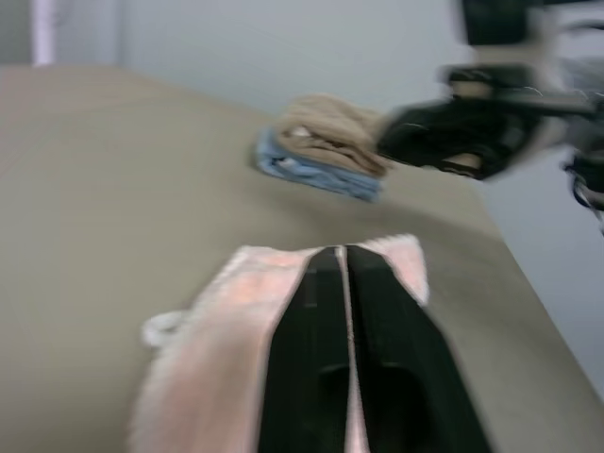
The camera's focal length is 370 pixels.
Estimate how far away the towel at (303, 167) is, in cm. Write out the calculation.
Real span ≈ 15.0 cm
Endpoints: (257, 146), (375, 200)
Span in pixels = √((375 - 257)² + (200 - 146)²) = 130 px
Depth = focal length × real span / span in pixels = 370 × 15.0 / 130 = 42.7 cm
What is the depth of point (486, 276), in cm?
34.8
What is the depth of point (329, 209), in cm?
39.3
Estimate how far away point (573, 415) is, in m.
0.223
